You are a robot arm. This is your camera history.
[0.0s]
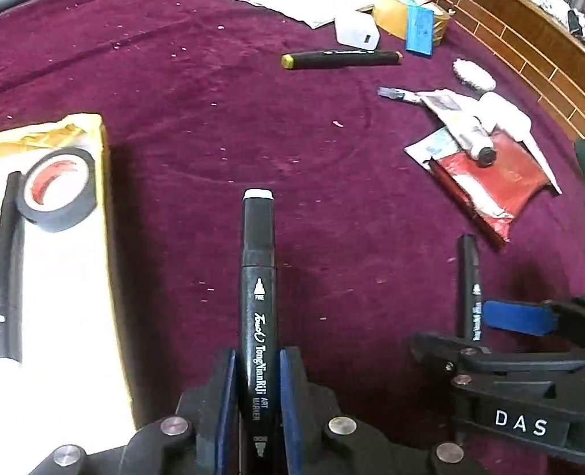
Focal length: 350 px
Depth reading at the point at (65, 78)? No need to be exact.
269 mm.
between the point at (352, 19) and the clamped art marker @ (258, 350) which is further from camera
The point at (352, 19).
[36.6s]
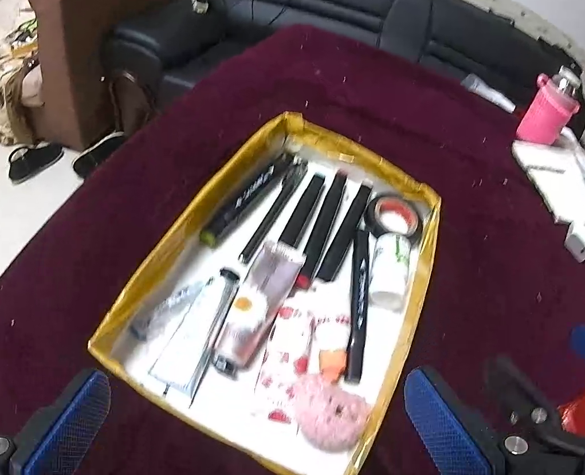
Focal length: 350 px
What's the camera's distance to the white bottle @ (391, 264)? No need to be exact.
283 mm.
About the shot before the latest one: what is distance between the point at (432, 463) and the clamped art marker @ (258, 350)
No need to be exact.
66 mm.
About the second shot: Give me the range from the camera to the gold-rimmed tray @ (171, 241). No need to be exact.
239 mm.
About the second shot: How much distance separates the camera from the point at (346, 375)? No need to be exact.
239 mm.
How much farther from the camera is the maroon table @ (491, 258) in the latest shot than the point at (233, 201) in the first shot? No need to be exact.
139 mm.
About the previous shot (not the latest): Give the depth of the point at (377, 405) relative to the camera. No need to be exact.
169 mm.
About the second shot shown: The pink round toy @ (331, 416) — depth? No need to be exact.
195 mm.
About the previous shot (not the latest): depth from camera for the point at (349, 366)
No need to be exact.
178 mm.
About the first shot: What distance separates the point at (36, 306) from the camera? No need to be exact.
156 mm.
